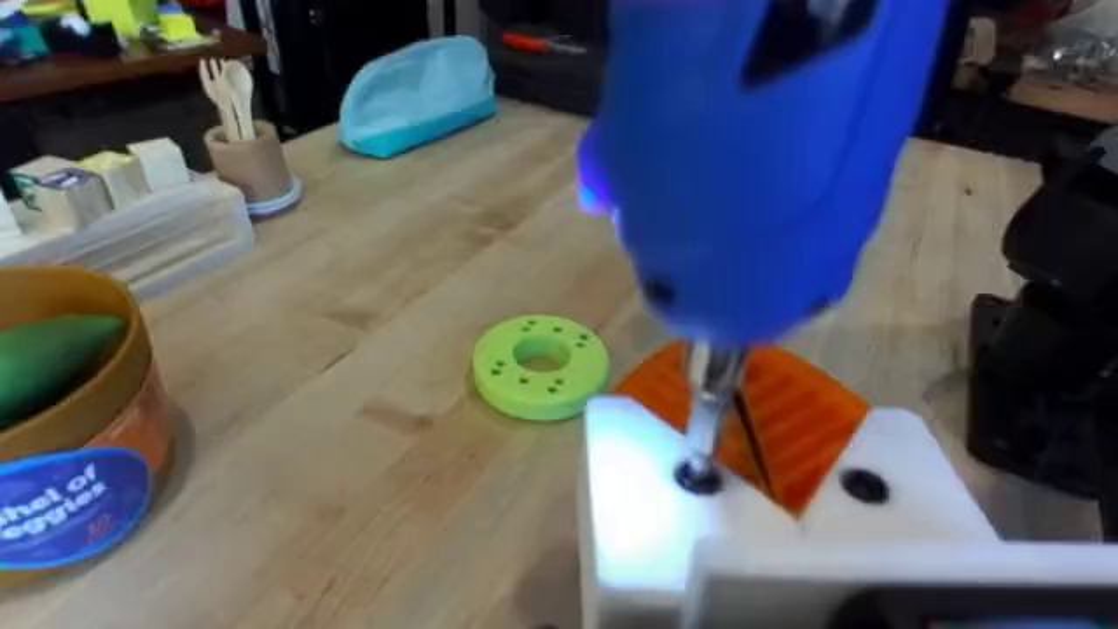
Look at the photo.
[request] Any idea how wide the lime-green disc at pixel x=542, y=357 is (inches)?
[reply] The lime-green disc at pixel x=542, y=357 is approximately 3.3 in in width.
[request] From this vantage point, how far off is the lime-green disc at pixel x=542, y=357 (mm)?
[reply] Measured from the camera, the lime-green disc at pixel x=542, y=357 is 432 mm away.
